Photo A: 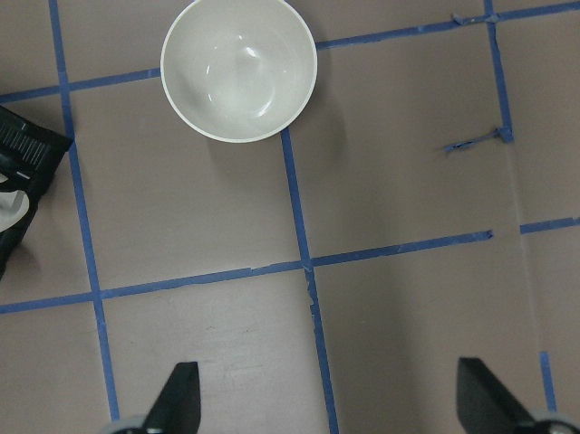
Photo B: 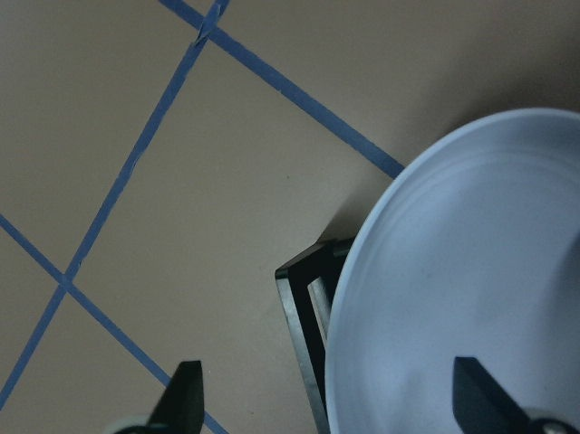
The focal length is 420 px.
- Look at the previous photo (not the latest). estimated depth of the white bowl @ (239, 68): 0.459 m
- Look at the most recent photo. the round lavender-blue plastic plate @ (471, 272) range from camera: 0.206 m
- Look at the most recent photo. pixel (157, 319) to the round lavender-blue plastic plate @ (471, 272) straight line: 0.227 m
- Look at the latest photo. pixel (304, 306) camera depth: 0.209 m
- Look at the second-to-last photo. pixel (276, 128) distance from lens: 0.431 m
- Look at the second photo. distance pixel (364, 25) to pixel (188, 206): 0.164 m
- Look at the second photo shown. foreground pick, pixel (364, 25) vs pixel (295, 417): Pixel (364, 25)
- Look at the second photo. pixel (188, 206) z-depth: 0.296 m
